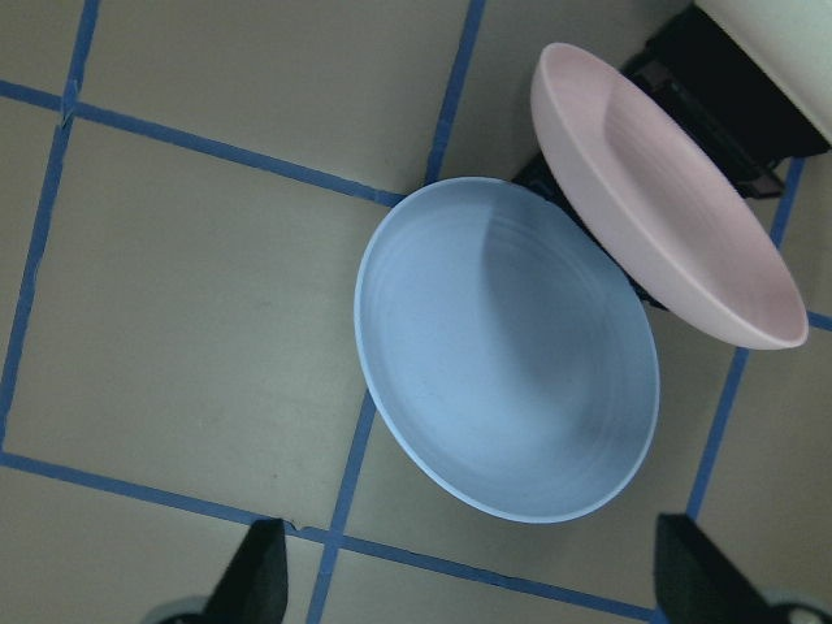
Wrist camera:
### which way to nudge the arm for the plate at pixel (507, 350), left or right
Right.

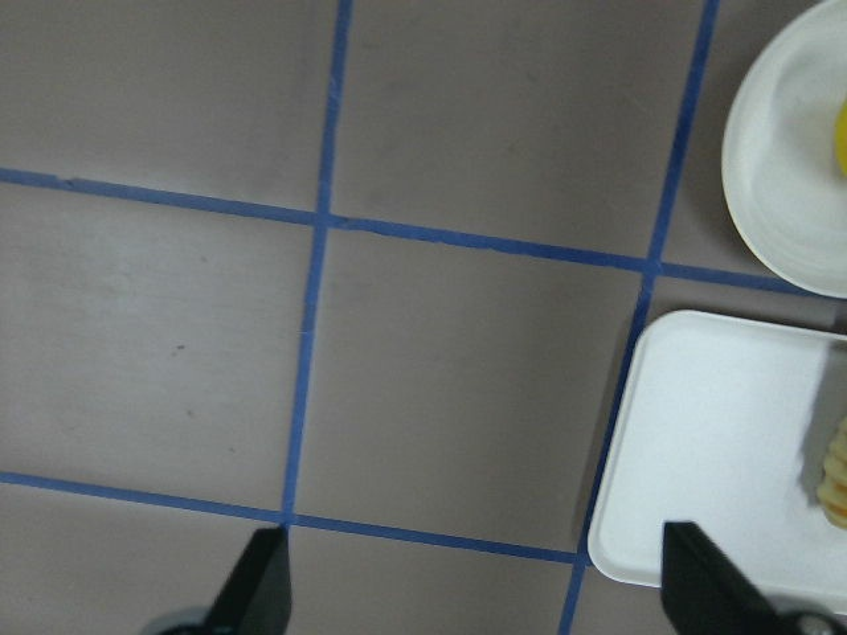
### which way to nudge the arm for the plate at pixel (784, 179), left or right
Right.

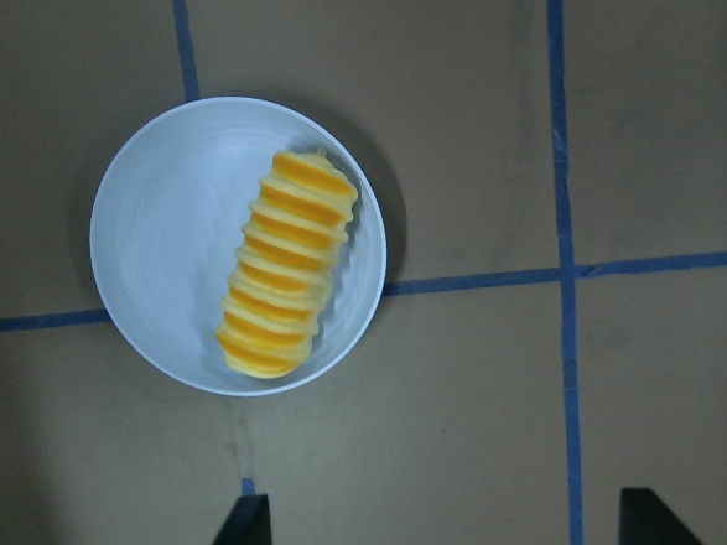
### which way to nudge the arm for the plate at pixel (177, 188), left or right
Left.

